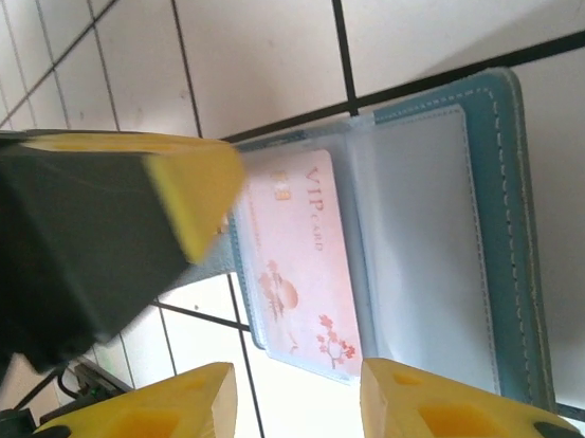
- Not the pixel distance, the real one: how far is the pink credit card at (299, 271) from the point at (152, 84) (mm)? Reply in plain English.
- A string stretched from the pink credit card at (299, 271) to the point at (152, 84) would measure 151mm.
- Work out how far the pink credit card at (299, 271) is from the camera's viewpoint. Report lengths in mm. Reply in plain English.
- In camera coordinates, the pink credit card at (299, 271) has a depth of 168mm.
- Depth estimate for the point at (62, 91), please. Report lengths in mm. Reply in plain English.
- By my estimate, the point at (62, 91) is 351mm from the camera.
